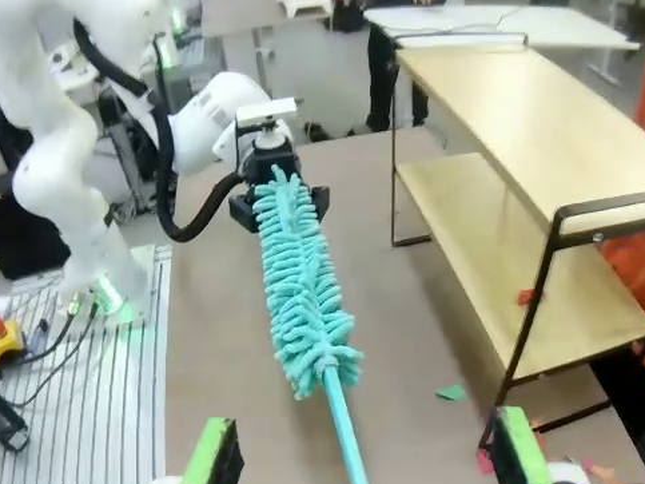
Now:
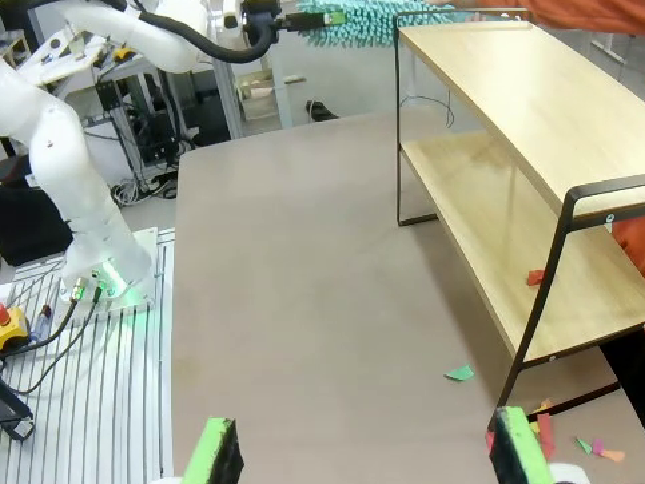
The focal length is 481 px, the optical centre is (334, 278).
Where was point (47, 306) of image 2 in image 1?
[43, 320]
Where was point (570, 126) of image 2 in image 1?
[560, 148]
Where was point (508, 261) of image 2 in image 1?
[498, 281]
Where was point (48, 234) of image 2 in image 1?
[46, 249]
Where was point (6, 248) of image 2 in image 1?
[3, 261]
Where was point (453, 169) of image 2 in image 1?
[447, 190]
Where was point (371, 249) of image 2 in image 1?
[366, 269]
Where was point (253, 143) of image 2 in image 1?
hidden
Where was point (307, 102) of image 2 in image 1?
[305, 123]
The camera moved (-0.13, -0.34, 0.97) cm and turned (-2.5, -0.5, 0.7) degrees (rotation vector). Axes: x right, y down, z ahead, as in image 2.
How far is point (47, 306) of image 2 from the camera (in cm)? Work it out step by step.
Same point in image 1: (43, 320)
Lens distortion: too large to triangulate
Depth ≈ 94.6 cm
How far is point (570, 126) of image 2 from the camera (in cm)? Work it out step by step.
Same point in image 1: (560, 148)
Lens distortion: too large to triangulate
Depth ≈ 37.8 cm
